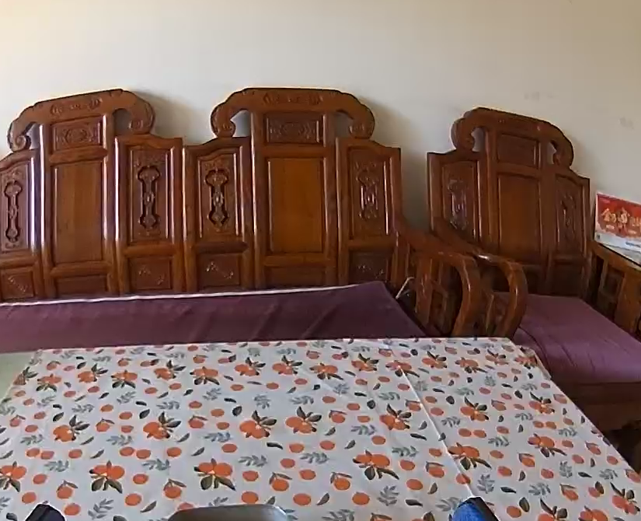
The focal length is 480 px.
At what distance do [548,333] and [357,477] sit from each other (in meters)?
0.94

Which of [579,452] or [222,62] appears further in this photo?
[222,62]

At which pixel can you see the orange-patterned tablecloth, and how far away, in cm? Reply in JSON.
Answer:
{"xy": [339, 435], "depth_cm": 63.5}

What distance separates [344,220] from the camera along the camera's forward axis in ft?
5.13

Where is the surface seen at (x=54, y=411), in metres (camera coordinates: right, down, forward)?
(-0.414, 0.221, 0.634)

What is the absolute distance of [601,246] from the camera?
1646 millimetres

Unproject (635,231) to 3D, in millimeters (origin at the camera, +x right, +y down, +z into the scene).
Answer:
(1323, -203, 1700)

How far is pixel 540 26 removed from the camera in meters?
1.58

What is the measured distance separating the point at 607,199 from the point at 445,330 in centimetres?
111.8

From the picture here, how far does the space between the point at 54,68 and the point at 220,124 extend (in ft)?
2.06

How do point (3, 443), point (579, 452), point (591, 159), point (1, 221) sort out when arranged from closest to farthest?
point (3, 443), point (579, 452), point (1, 221), point (591, 159)

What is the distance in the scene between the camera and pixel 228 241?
4.950 feet

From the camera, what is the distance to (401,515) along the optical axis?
49.1 cm

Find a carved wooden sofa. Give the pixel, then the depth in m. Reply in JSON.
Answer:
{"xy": [184, 217], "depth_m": 1.484}

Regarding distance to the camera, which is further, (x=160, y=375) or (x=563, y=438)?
(x=160, y=375)

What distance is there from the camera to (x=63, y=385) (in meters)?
0.71

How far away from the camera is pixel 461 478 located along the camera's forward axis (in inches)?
21.95

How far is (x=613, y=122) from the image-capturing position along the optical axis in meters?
1.71

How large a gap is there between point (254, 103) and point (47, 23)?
0.80 meters
